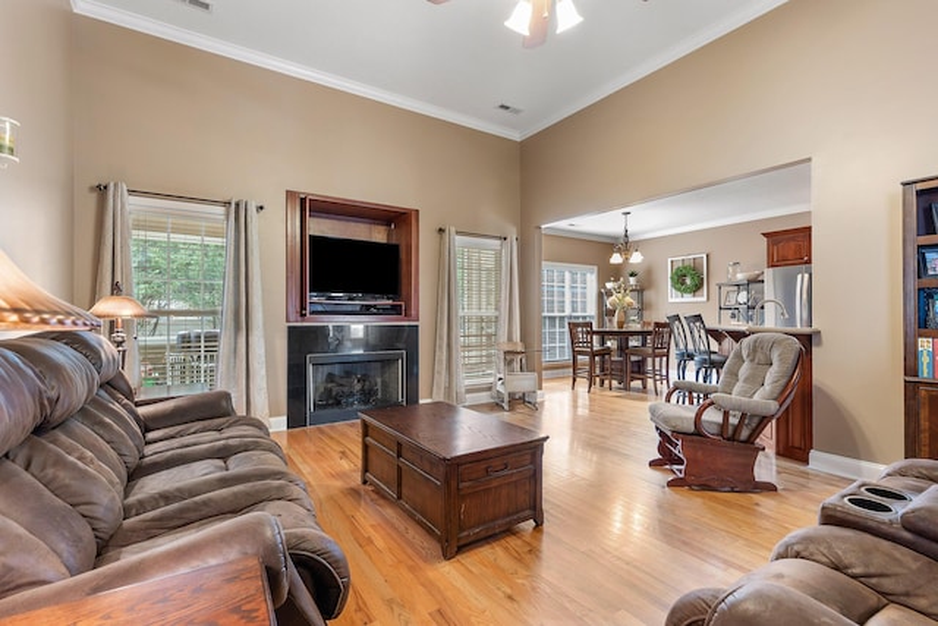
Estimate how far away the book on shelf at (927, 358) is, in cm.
267.2
